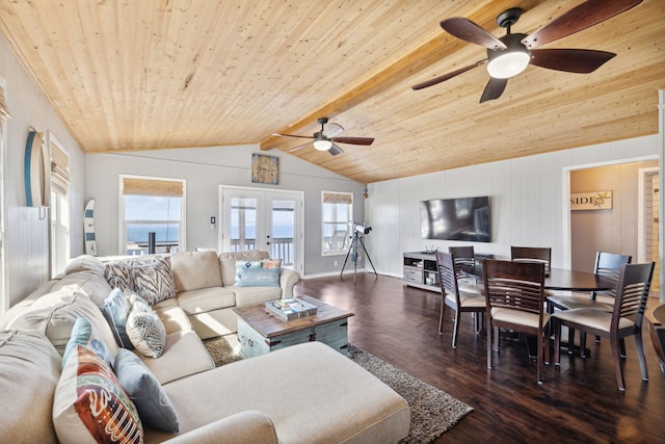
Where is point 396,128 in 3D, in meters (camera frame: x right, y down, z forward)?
(1.00, -1.46, 4.56)

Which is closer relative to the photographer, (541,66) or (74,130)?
(541,66)

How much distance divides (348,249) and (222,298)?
448 cm

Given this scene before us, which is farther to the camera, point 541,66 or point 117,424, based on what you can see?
point 541,66

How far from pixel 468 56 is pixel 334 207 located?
15.6 feet

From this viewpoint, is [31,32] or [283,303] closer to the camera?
[31,32]

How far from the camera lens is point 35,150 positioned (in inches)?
81.8

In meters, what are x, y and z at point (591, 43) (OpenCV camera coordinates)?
(2.23, -1.54, 2.51)

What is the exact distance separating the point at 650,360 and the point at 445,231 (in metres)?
3.37

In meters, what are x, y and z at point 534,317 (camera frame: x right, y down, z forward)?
(1.67, 0.79, 2.41)

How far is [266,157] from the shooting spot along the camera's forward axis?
6137mm

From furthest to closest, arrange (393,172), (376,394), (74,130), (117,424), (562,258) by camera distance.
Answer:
1. (393,172)
2. (562,258)
3. (74,130)
4. (376,394)
5. (117,424)

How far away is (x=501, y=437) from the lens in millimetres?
1729

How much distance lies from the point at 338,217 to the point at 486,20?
211 inches

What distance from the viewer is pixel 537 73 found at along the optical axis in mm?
2930

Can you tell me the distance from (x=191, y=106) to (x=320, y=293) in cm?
357

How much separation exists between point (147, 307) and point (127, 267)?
1160 mm

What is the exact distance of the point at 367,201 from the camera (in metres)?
7.74

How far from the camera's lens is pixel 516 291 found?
2.42 metres

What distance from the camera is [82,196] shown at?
4219mm

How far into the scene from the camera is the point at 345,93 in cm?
362

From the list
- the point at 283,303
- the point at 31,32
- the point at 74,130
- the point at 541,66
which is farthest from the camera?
the point at 74,130

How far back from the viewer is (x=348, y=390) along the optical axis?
140cm
